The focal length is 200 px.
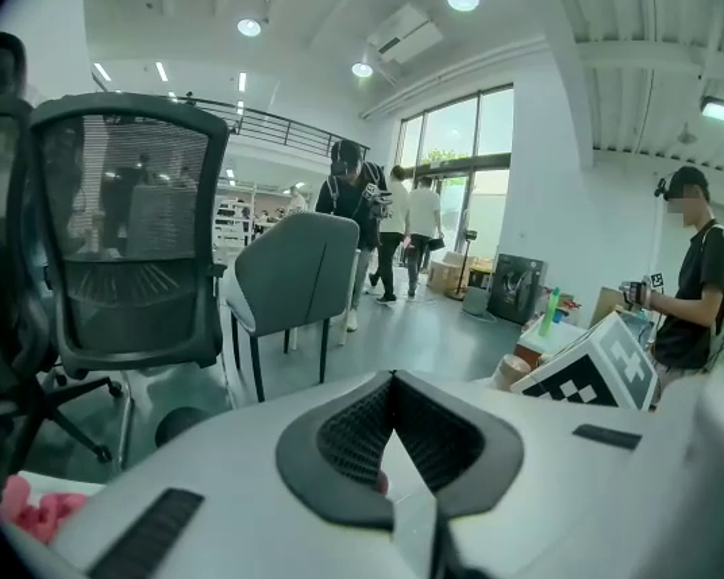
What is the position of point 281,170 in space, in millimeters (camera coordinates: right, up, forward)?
(-1894, 2671, 4124)

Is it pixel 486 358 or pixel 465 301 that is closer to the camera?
pixel 486 358

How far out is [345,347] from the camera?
135.3 centimetres

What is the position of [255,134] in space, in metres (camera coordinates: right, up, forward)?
(-2.365, 3.251, 3.477)

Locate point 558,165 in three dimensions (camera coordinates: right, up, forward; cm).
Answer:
(283.5, 180.4, 185.3)

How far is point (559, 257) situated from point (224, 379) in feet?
12.30

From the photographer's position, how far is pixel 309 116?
3796 mm

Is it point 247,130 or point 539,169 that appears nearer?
point 539,169

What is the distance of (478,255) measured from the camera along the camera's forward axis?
3.27 meters

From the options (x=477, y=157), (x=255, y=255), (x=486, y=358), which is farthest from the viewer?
(x=477, y=157)

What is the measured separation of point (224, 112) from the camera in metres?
2.93

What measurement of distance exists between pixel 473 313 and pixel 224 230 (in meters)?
4.82

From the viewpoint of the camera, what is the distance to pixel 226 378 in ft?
2.88

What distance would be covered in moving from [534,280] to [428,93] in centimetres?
434.7

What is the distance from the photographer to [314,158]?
418.3cm

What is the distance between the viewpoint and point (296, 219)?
52.1 centimetres

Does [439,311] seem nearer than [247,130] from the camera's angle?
Yes

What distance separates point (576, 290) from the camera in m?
1.92

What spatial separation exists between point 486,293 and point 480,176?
2394 mm

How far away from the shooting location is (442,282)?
9.887 feet

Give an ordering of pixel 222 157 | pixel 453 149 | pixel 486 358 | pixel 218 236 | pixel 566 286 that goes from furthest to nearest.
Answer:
pixel 218 236 → pixel 453 149 → pixel 566 286 → pixel 486 358 → pixel 222 157

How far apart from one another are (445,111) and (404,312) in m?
4.57

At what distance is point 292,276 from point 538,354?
956mm
